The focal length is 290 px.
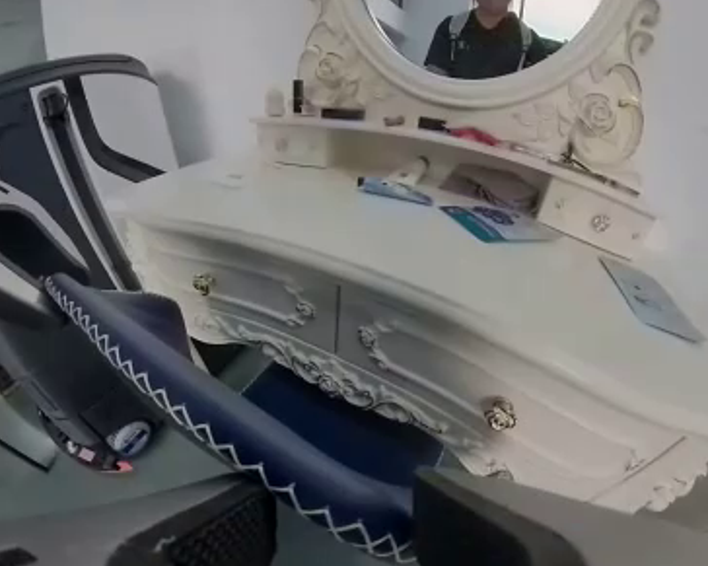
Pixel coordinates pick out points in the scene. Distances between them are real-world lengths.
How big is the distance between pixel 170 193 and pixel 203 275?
0.168 m

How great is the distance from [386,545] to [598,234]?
488 mm

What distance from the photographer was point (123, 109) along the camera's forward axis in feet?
1.793

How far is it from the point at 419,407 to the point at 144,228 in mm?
475

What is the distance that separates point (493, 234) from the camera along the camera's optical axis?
1.160ft

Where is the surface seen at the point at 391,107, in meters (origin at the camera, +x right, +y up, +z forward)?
(0.074, 0.342, 0.544)

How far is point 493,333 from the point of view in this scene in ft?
0.734

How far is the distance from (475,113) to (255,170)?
0.408 metres

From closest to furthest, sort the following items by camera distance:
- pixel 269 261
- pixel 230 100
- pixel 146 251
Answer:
pixel 269 261 → pixel 146 251 → pixel 230 100

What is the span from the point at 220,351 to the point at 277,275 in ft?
2.649

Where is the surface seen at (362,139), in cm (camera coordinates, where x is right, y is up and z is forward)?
(1.8, 28.0, 55.7)

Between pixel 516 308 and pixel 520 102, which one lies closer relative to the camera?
pixel 516 308

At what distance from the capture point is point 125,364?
97 mm

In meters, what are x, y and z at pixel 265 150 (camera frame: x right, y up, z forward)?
(-0.177, 0.274, 0.575)

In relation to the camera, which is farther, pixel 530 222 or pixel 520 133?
pixel 520 133

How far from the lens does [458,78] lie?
48.0 centimetres

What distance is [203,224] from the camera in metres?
0.338

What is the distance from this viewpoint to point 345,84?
55.7 centimetres

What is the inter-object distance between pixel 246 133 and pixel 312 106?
0.239 m

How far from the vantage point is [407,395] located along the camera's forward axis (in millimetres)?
331

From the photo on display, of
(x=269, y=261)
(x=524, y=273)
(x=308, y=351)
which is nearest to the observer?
(x=524, y=273)

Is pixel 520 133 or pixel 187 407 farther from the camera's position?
pixel 520 133

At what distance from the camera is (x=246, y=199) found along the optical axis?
40.5 cm
